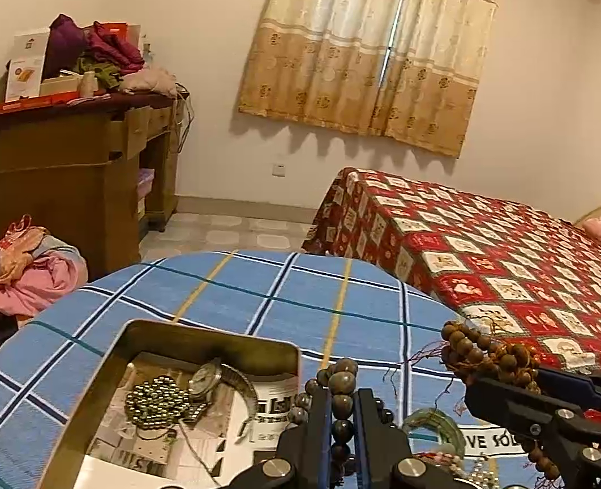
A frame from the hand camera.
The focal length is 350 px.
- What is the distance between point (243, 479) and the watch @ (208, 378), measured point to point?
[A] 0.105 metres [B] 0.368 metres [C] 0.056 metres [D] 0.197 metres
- D
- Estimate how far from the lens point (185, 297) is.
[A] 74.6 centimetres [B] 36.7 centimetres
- B
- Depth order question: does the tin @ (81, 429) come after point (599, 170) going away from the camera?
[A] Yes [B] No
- B
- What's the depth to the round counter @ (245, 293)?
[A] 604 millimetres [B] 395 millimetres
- B
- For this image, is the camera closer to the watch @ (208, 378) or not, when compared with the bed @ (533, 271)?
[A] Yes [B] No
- A
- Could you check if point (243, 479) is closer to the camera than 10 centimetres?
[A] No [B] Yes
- B
